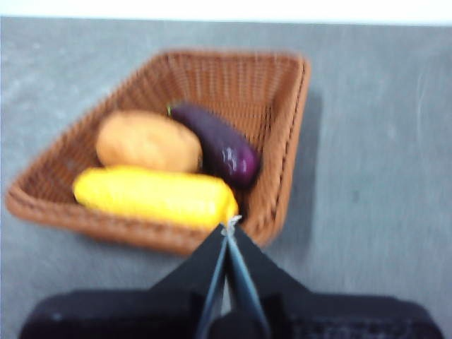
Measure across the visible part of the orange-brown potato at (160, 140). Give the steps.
Physical size ~ 8.7 cm
Edges: (96, 136), (200, 144)
Apparent size = sqrt((200 - 96)**2 + (144 - 136)**2) = 104 px
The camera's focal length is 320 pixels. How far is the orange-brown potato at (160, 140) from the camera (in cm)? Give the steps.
Depth = focal length * physical size / apparent size = 320 * 8.7 / 104 = 26.8 cm
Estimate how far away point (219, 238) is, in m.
0.11
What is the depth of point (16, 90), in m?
0.48
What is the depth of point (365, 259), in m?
0.24
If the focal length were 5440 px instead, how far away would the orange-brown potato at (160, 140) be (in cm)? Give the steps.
Depth = focal length * physical size / apparent size = 5440 * 8.7 / 104 = 455.1 cm
